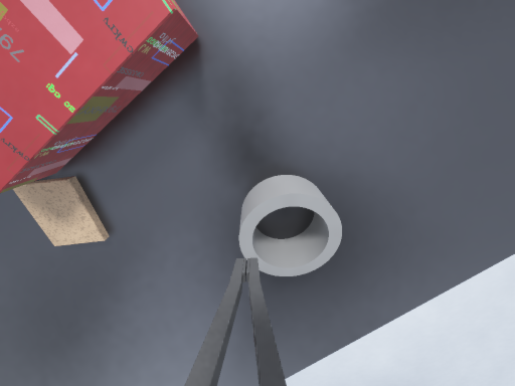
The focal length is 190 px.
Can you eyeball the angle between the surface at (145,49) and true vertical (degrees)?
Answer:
1 degree
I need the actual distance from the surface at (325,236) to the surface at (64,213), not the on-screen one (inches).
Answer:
11.3 in
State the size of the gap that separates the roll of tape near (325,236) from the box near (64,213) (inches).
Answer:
6.6 in
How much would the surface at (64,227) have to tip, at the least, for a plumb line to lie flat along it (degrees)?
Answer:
90 degrees
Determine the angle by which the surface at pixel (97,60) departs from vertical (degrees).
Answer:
90 degrees
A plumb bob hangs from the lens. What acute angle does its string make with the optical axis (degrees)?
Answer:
25 degrees
